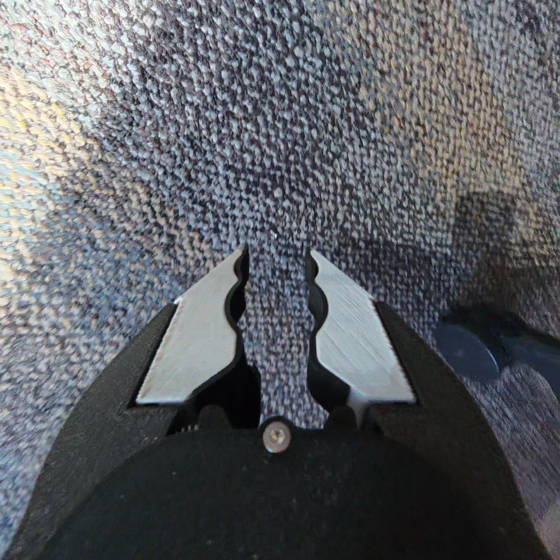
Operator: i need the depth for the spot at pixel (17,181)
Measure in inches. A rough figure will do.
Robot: 5 in.
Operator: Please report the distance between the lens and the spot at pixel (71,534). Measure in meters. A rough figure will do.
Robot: 0.04 m.
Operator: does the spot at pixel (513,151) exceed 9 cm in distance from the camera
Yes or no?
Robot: Yes.
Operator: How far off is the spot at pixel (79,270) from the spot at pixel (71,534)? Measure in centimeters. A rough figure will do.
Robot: 15 cm.
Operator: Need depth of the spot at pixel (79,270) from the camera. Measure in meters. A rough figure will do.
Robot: 0.16 m.
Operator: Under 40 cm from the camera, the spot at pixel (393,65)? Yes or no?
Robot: Yes.
